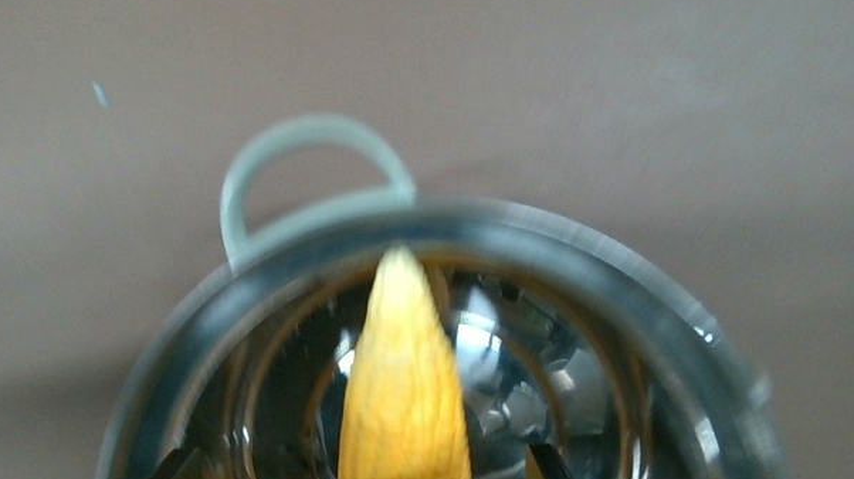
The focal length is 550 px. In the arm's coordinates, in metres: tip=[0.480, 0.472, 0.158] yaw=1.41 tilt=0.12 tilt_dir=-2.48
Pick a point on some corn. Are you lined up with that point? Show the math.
Corn: at (403, 437)
Spot straight below the gripper: (373, 434)
Offset right in the image ≈ 0.010 m
Offset up in the image ≈ 0.000 m
Image right, in the arm's axes = (cos(yaw), sin(yaw)) = (cos(1.41), sin(1.41)) = (0.160, 0.987)
Image up, in the arm's axes = (-sin(yaw), cos(yaw)) = (-0.987, 0.160)
Move = offset right · image right + offset up · image up = 0.010 · (0.160, 0.987) + 0.000 · (-0.987, 0.160) = (0.002, 0.010) m
New position = tip + move = (0.480, 0.472) + (0.002, 0.010) = (0.482, 0.482) m
Length of the move = √(0.002² + 0.010²) = 0.010 m
Lined up (within 0.02 m)? 0.010 < 0.02, so yes
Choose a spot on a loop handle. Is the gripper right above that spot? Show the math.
Loop handle: at (312, 156)
Spot straight below the gripper: (373, 434)
Offset right in the image ≈ -0.051 m
Offset up in the image ≈ 0.111 m
Image right, in the arm's axes = (cos(yaw), sin(yaw)) = (cos(1.41), sin(1.41)) = (0.160, 0.987)
Image up, in the arm's axes = (-sin(yaw), cos(yaw)) = (-0.987, 0.160)
Move = offset right · image right + offset up · image up = -0.051 · (0.160, 0.987) + 0.111 · (-0.987, 0.160) = (-0.118, -0.033) m
New position = tip + move = (0.480, 0.472) + (-0.118, -0.033) = (0.362, 0.439) m
Length of the move = √((-0.118)² + (-0.033)²) = 0.123 m
Lined up (within 0.02 m)? 0.123 ≥ 0.02, so no
